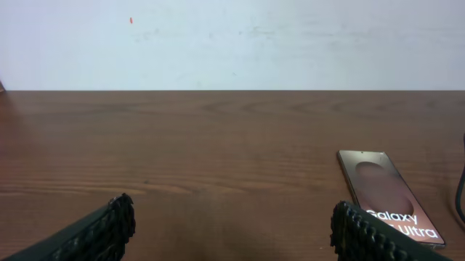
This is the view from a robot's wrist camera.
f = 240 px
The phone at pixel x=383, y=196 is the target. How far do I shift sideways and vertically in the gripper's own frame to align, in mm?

right: 201 millimeters, down: 146 millimeters

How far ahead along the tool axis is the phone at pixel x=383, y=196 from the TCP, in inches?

6.8 inches

